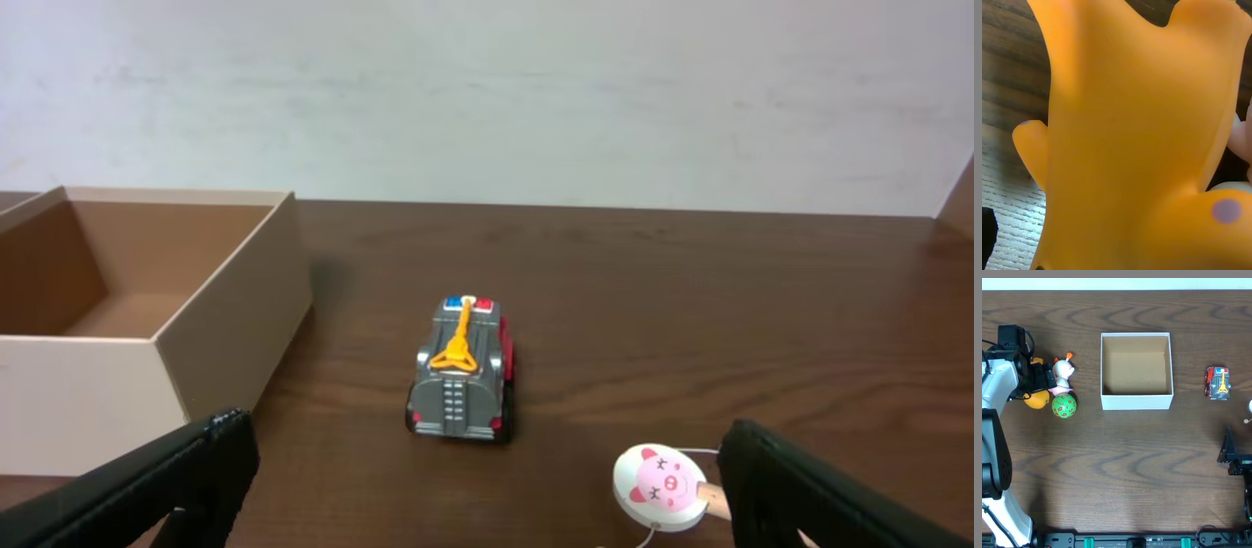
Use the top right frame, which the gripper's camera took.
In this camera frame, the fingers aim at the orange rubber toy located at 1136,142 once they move up.
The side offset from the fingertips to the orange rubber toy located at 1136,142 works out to 10 millimetres right.
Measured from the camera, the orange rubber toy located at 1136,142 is 74 millimetres away.
